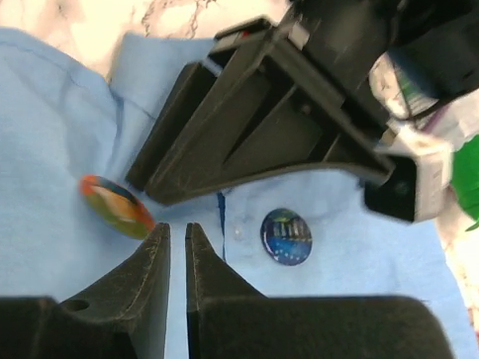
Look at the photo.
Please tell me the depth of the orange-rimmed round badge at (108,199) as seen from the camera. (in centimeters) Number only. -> 21.9
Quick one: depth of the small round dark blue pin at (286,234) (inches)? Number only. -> 11.3
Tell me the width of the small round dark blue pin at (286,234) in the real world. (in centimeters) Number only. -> 4.6
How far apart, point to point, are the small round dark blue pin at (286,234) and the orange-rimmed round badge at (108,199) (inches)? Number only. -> 5.4
